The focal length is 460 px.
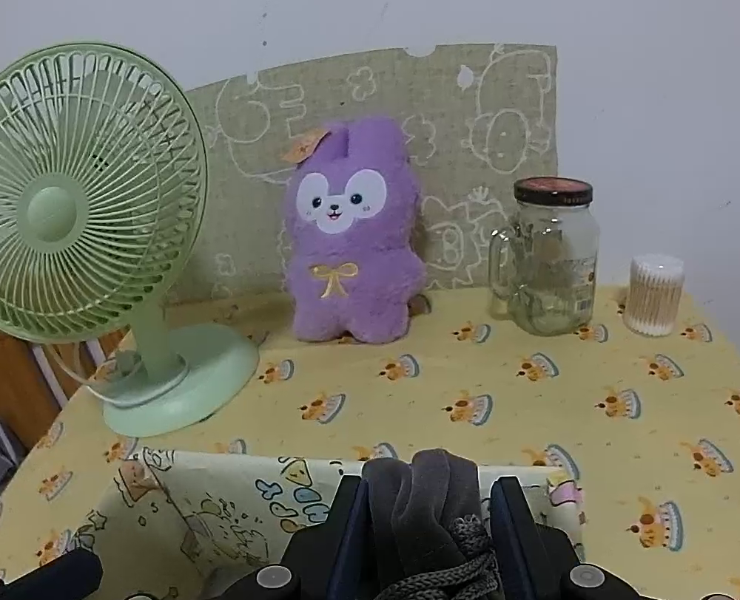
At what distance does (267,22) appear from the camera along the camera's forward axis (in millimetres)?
424

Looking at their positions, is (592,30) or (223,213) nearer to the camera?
(592,30)

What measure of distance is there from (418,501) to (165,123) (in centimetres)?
28.1

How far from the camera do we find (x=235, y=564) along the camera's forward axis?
20.2cm

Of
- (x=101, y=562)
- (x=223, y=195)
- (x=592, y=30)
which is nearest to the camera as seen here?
(x=101, y=562)

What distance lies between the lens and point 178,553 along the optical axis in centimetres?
18.9

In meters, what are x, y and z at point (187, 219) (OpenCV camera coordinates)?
(-0.132, -0.062, 0.310)

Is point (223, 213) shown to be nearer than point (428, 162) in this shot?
No

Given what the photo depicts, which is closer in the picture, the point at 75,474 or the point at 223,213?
the point at 75,474

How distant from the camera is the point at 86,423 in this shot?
1.269 ft

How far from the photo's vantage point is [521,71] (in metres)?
0.414

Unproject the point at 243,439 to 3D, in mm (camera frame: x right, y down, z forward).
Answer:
(-102, 105, 336)

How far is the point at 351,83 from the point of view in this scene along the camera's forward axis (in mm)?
446

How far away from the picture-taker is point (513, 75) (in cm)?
41.7

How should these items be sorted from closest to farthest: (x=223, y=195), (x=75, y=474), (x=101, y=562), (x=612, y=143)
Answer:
(x=101, y=562), (x=75, y=474), (x=612, y=143), (x=223, y=195)

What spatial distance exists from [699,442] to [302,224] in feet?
1.274

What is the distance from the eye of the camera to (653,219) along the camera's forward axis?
450 mm

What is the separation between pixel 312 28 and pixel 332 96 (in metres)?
0.083

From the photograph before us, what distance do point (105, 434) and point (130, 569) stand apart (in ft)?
0.828

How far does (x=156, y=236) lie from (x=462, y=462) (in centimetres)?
26.9

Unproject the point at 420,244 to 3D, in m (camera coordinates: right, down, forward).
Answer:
(0.056, -0.063, 0.510)

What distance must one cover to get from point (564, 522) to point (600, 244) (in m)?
0.426

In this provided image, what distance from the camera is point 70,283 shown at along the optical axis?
0.868 feet
